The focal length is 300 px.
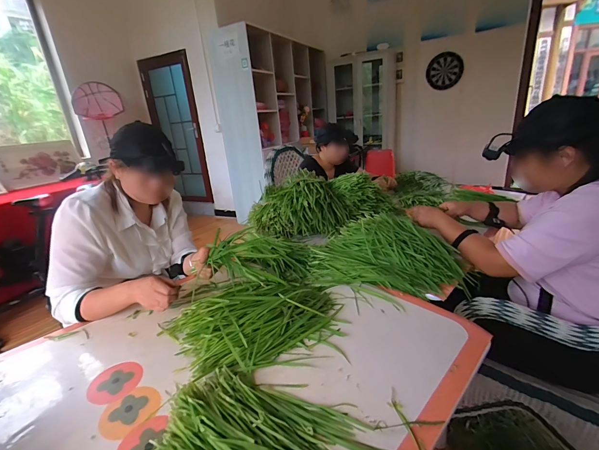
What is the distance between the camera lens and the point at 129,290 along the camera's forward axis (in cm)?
75.0

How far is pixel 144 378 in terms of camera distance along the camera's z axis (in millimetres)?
581

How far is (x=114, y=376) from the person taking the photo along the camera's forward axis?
59.3cm

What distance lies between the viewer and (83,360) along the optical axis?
0.640 m

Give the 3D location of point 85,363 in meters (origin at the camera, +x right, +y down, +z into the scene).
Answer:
(-0.455, 0.294, 0.630)

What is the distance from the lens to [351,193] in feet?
3.825

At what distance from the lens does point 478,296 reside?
0.858 m

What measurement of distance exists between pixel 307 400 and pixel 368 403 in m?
0.104

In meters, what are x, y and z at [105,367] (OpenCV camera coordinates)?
(-0.404, 0.296, 0.619)

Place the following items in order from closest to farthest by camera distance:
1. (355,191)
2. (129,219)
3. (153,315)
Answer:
(153,315)
(129,219)
(355,191)

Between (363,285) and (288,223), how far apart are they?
0.409 metres

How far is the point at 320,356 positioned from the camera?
1.958 feet

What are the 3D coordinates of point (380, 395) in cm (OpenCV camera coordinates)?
(13.9, 29.1, 50.8)

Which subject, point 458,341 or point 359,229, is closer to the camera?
point 458,341

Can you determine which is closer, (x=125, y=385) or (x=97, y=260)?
(x=125, y=385)

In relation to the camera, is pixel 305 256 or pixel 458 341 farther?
pixel 305 256

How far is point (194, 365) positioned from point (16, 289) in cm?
225.7

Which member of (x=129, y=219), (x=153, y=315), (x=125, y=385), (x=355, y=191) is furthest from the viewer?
(x=355, y=191)

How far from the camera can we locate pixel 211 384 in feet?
1.784

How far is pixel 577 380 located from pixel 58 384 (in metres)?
1.298

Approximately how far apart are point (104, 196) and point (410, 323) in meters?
0.893

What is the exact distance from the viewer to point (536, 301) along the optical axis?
899 millimetres

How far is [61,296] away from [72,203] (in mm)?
241
